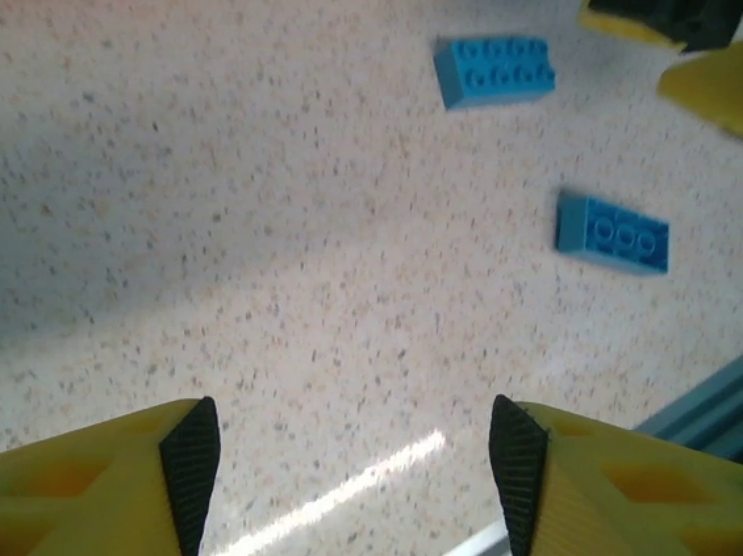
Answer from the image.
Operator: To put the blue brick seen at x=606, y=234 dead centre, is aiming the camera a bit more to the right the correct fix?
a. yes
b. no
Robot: a.
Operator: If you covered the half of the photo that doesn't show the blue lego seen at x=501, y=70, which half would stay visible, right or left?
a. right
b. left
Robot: a.
